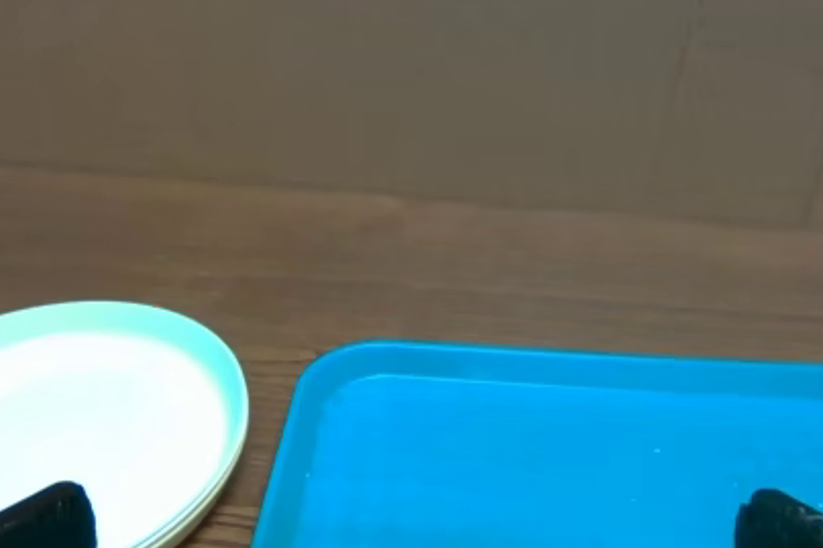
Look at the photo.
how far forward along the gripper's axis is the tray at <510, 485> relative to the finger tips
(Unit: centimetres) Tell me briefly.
Still 17 centimetres.
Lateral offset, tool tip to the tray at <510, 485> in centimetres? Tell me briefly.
Approximately 4 centimetres to the right.
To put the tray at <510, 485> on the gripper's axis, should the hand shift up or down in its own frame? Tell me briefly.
Move the gripper down.
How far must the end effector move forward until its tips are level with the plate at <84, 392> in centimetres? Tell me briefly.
22 centimetres forward.
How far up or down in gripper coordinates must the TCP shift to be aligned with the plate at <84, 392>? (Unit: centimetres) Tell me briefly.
It's 13 centimetres down in the gripper's frame.
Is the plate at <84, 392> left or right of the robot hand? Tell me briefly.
My answer: left.
